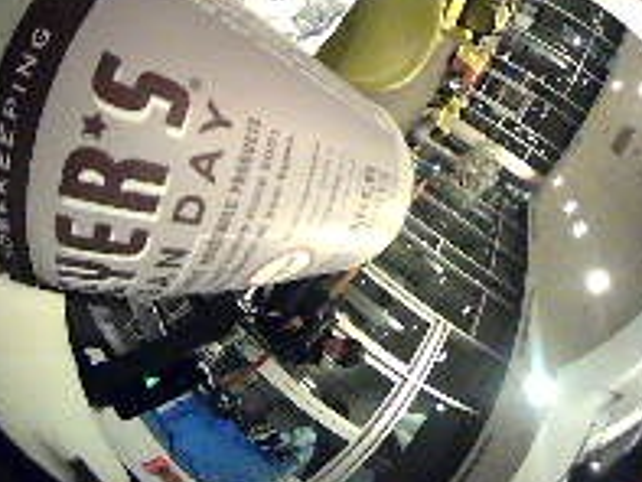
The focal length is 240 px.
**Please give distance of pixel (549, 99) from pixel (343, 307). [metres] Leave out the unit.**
5.13

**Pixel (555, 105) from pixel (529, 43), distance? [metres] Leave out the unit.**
1.28

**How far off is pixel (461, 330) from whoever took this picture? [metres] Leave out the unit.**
3.67

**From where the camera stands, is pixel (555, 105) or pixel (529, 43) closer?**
pixel (529, 43)

